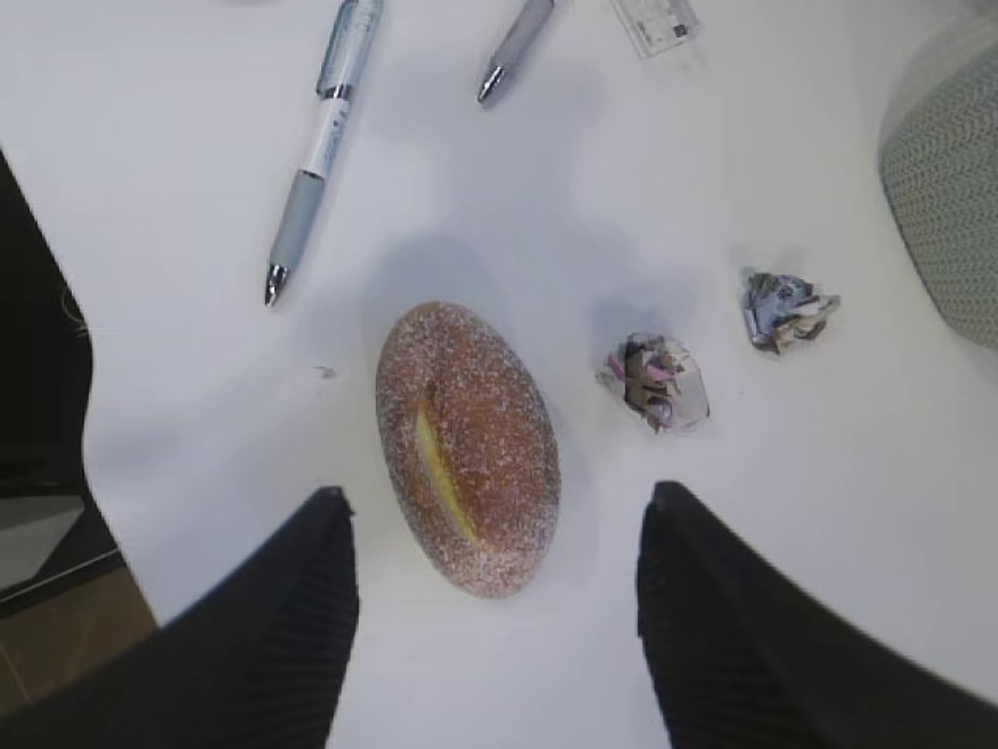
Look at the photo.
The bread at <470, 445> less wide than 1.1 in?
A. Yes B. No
B.
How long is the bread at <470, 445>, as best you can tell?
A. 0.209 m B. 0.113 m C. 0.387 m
B.
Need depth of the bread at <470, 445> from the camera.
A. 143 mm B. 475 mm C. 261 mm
C.
